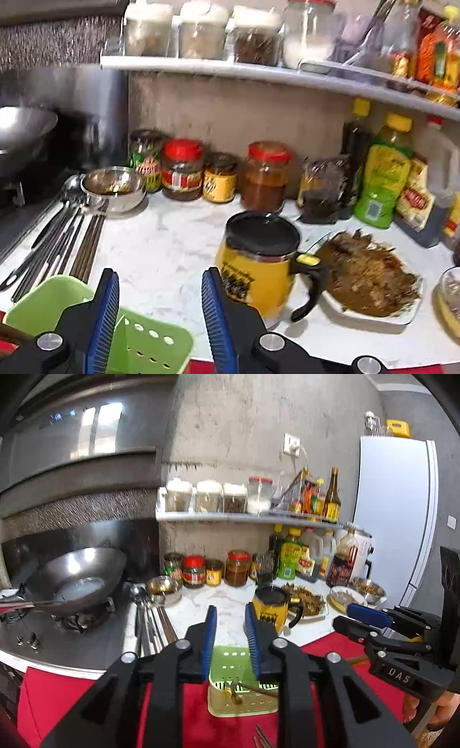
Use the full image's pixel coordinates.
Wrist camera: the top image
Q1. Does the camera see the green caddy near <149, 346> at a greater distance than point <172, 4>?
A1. no

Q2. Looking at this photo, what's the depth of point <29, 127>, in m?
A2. 0.600 m

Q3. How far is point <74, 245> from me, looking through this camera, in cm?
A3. 49.5 cm

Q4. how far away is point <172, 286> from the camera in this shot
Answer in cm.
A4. 45.7 cm

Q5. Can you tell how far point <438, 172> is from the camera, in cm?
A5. 59.1 cm

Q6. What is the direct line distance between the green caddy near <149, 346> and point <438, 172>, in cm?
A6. 63.1 cm

